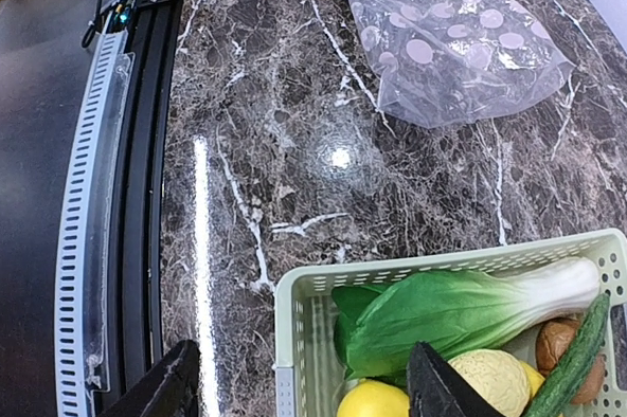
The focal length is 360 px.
Query: Suppose a check flags an error unless the yellow lemon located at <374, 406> sits right of the gripper from the camera's view. Would the check pass?
Result: yes
Query: If the brown fruit located at <558, 332> got shoved toward the yellow lemon, would it move to the right from the camera's view?
Result: no
Query: If paint floods the photo upward from the bottom, does the brown fruit located at <558, 332> stay clear of it longer than the yellow lemon?
Result: yes
Query: Sorting the brown fruit located at <558, 332> and the yellow lemon by pixel row counted from the top, smallest first, which ends up first in the list: the yellow lemon or the brown fruit located at <558, 332>?
Result: the brown fruit
